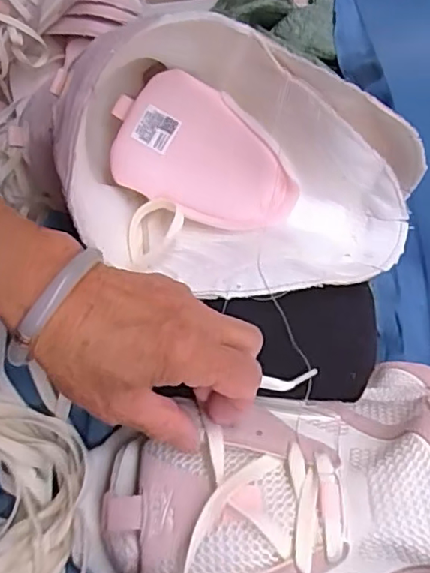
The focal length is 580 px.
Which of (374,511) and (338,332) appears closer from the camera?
(374,511)

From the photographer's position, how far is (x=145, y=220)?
0.388m

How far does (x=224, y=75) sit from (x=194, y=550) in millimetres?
264

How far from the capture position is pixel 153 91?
37.5 centimetres

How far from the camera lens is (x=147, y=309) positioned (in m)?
0.296

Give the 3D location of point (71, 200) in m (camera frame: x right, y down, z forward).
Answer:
(-0.081, -0.051, 0.330)

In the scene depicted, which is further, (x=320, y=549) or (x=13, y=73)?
(x=13, y=73)

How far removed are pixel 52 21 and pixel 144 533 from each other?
54.5 cm

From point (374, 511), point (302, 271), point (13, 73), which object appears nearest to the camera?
point (374, 511)

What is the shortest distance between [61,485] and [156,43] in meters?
0.283

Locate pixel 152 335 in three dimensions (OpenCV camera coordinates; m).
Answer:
(-0.029, 0.020, 0.289)

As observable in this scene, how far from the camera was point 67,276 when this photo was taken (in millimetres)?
291

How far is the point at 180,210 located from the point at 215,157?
43mm

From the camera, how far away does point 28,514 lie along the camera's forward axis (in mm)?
373

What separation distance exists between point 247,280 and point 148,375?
0.299 feet

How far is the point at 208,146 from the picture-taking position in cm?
38.0

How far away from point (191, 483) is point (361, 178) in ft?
0.660

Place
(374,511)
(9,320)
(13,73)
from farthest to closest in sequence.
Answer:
1. (13,73)
2. (374,511)
3. (9,320)

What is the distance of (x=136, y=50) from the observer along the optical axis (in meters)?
0.355

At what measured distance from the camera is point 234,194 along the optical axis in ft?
1.245

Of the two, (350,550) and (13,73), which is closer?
(350,550)

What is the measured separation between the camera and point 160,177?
0.382m

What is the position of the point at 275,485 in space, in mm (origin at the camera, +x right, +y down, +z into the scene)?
(32, 98, 330)
